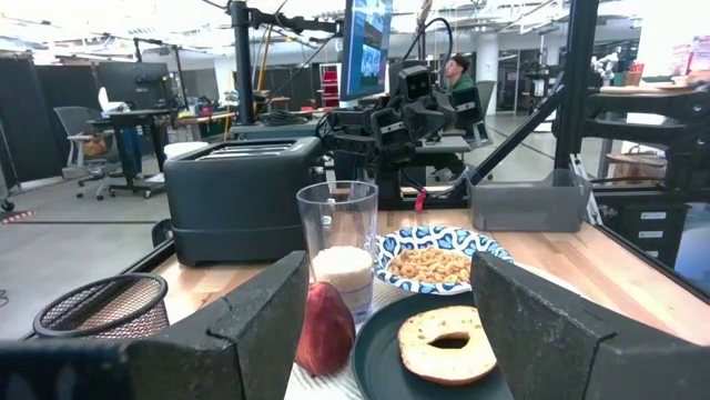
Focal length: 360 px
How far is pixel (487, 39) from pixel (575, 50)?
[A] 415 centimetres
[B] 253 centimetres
[A] 415 centimetres
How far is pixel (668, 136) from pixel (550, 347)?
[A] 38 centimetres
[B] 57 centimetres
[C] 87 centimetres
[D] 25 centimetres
[C] 87 centimetres
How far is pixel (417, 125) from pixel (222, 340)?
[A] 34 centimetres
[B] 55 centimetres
[B] 55 centimetres
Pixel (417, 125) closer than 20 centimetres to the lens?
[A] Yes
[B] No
[B] No
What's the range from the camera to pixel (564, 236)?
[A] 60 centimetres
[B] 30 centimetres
[A] 60 centimetres
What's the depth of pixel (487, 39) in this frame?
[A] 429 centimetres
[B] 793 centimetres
[A] 429 centimetres
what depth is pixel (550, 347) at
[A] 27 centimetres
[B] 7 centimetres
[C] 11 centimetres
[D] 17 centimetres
[B] 7 centimetres
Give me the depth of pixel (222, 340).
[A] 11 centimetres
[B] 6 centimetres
[B] 6 centimetres
